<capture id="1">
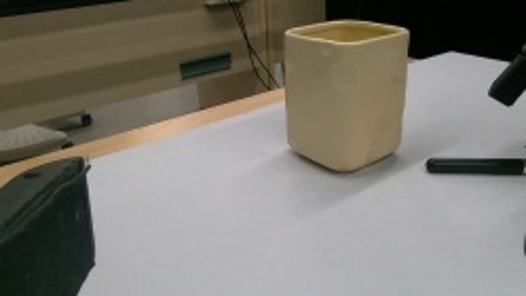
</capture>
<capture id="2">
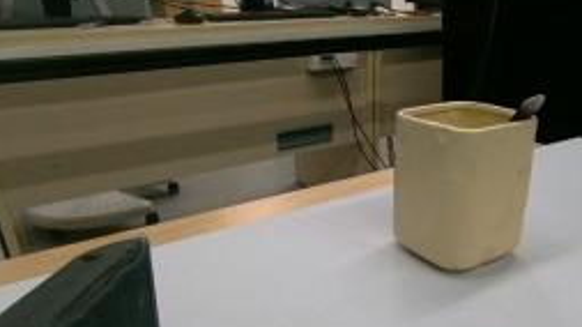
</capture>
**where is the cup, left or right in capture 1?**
right

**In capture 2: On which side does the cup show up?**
right

